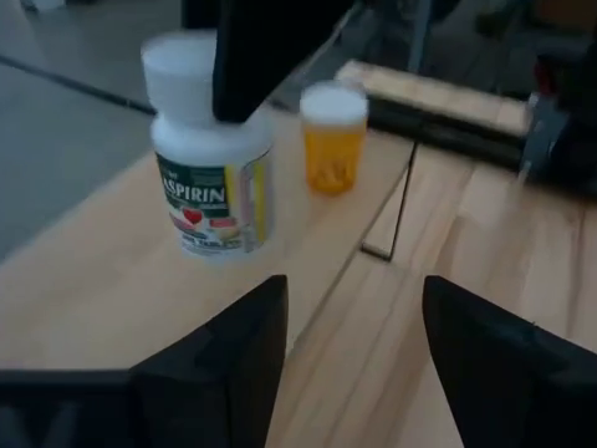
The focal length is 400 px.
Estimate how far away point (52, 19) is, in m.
3.079
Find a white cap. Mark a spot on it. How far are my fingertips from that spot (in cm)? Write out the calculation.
Where the fingertips would meet: pixel (363, 298), depth ≈ 11.0 cm
White cap: pixel (178, 54), depth ≈ 14.7 cm
Forward = object depth - fingertip depth = 14.7 - 11.0 = 3.7 cm
Right of the fingertips ≈ -6.4 cm
Down from the fingertips ≈ -8.3 cm
Straight-line distance = sqrt(forward^2 + right^2 + down^2) = sqrt(3.7^2 + (-6.4)^2 + (-8.3)^2) = 11.1 cm
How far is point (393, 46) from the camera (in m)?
2.819
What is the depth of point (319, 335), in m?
0.389
